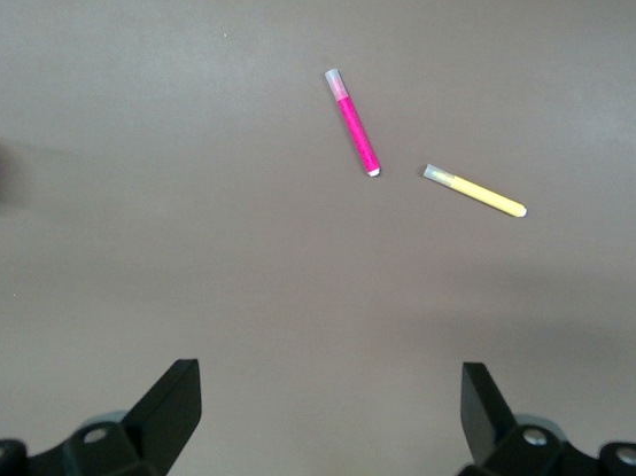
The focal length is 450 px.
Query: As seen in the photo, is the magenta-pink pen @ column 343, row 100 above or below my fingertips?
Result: above
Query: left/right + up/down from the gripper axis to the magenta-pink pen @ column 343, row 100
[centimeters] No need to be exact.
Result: 1 centimeter to the left, 15 centimeters up
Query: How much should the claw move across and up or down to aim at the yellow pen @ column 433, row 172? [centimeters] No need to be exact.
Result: 10 centimeters to the right, 6 centimeters up
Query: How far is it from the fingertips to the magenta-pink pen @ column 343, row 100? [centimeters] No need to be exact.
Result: 40 centimeters
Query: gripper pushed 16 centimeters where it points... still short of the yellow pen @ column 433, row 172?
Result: yes
